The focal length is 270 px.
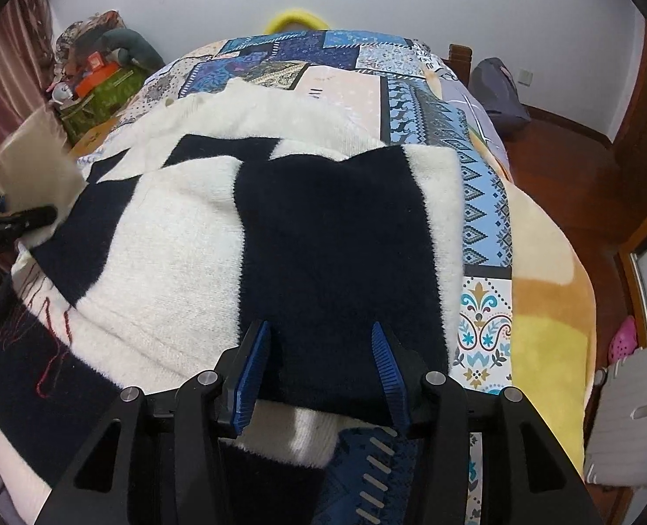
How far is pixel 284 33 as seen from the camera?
0.50 meters

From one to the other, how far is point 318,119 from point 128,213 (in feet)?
0.50

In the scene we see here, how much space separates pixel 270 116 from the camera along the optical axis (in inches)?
7.40

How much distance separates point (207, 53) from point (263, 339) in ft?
2.67

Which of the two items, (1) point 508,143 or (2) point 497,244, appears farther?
(1) point 508,143

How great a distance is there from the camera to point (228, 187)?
144mm

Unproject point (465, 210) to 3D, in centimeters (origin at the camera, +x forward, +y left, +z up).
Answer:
(15.0, -8.9, 3.2)

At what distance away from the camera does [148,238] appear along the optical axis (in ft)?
0.45

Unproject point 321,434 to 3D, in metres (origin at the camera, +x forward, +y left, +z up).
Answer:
(0.098, 0.001, -0.073)

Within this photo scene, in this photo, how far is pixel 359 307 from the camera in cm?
11.5

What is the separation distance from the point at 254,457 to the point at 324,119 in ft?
0.68

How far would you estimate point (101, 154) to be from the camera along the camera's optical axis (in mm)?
263

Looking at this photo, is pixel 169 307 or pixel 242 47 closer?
pixel 169 307

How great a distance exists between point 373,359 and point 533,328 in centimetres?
10.5

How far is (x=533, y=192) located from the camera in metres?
0.84

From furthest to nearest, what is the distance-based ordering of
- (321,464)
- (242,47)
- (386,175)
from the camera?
(242,47) → (386,175) → (321,464)

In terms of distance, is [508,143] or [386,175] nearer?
[386,175]

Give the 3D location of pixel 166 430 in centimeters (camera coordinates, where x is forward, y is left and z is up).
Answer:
(5.3, 4.2, -4.5)

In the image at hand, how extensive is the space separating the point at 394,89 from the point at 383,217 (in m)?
0.16

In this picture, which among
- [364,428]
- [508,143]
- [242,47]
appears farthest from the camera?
[508,143]

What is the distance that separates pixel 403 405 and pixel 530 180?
1.25 m

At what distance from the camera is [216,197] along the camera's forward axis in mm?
144

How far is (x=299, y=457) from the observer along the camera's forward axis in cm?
9.2
